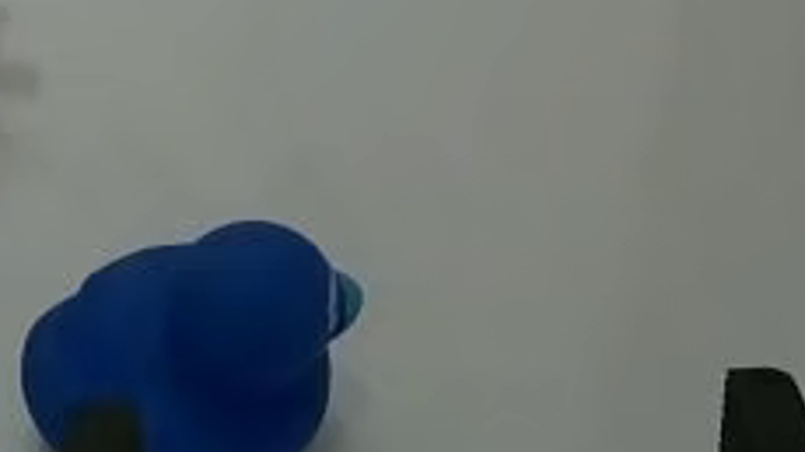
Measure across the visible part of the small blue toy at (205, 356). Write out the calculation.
True size ≈ 4.3 cm
Endpoints: (80, 288), (320, 419)
Size in the image = √((320 − 80)² + (419 − 288)²) = 273 px
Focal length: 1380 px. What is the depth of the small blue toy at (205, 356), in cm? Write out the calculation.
Distance = focal length × true size ÷ size in the image = 1380 × 4.3 ÷ 273 = 21.7 cm
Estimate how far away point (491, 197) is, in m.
0.288
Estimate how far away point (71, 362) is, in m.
0.214
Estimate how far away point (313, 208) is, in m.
0.277
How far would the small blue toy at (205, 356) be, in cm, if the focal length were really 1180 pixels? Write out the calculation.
Distance = focal length × true size ÷ size in the image = 1180 × 4.3 ÷ 273 = 18.6 cm
